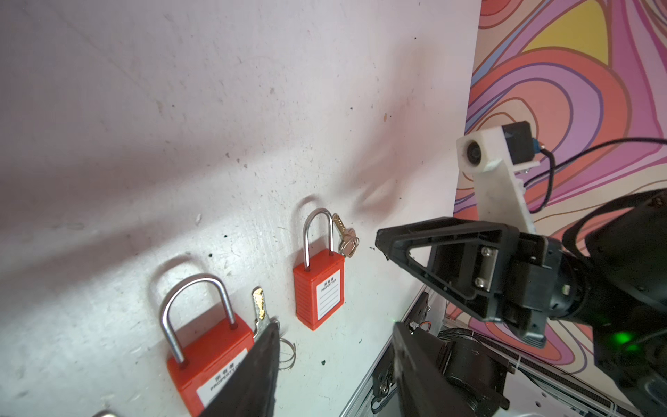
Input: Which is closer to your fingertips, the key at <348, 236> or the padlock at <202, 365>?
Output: padlock
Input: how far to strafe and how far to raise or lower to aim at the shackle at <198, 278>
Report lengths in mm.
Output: left by 65, up by 8
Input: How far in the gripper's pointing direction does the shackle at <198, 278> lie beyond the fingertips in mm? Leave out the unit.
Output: 24
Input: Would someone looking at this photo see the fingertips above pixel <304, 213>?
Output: no
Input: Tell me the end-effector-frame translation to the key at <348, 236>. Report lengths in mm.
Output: right by 15, down by 36, forward by 124
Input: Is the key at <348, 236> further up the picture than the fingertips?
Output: yes
